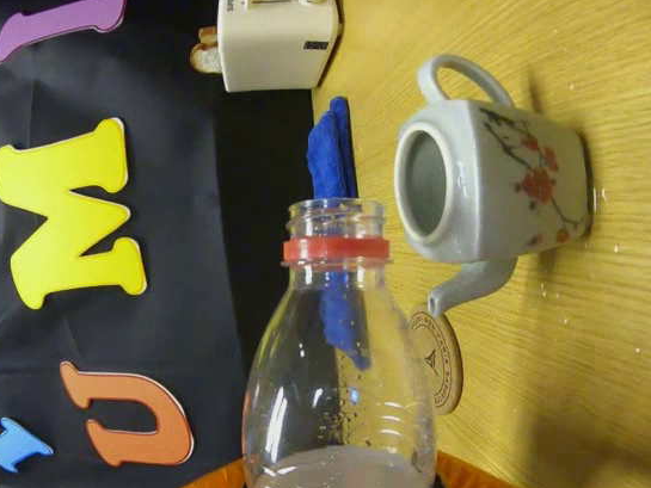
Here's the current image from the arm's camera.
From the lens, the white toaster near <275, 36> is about 390 mm away.
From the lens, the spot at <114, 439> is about 622 mm away.
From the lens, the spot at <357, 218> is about 98 mm away.
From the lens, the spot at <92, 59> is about 537 mm away.
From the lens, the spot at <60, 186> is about 559 mm away.
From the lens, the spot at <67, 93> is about 539 mm away.
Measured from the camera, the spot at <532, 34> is 138 mm away.
